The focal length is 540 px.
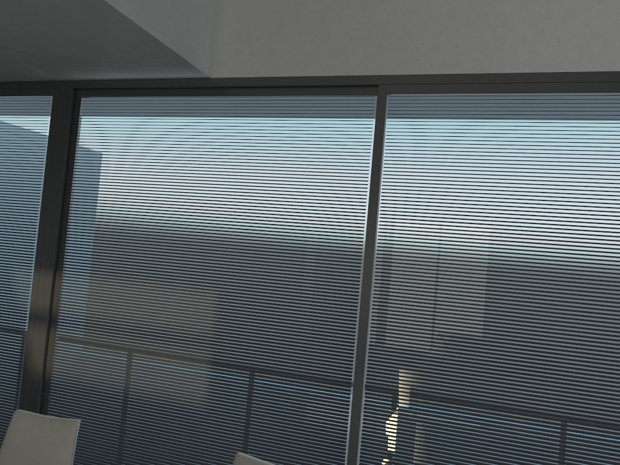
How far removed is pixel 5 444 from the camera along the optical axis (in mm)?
2260

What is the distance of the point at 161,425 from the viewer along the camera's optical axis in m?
3.04

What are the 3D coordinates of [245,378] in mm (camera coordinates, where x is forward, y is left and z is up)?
(2915, 350, -794)

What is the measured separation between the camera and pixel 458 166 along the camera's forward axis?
2638 millimetres

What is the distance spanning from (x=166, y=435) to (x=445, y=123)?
7.40 ft

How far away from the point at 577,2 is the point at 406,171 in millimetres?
1108

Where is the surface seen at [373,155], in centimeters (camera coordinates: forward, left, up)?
(276, -33, 40)

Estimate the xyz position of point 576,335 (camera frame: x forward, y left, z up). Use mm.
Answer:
(2436, -1210, -466)

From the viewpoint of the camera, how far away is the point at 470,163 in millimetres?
2623

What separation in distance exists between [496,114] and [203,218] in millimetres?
1648

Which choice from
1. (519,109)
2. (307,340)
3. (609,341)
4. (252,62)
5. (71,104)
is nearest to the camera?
(609,341)

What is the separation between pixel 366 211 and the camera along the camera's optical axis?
2.78 metres

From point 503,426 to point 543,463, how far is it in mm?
224

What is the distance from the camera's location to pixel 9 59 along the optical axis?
3.05 m

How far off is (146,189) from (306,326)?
4.15 feet

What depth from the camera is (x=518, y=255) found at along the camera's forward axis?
8.30ft

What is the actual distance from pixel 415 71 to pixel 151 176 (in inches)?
63.4

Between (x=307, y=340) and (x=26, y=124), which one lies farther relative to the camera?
(x=26, y=124)

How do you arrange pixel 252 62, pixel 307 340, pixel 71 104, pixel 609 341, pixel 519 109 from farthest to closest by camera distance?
pixel 71 104
pixel 252 62
pixel 307 340
pixel 519 109
pixel 609 341

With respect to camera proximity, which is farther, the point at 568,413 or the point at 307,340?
the point at 307,340

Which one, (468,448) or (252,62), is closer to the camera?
(468,448)

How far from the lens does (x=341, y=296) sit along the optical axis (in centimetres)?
279

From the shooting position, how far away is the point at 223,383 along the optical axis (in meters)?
2.92
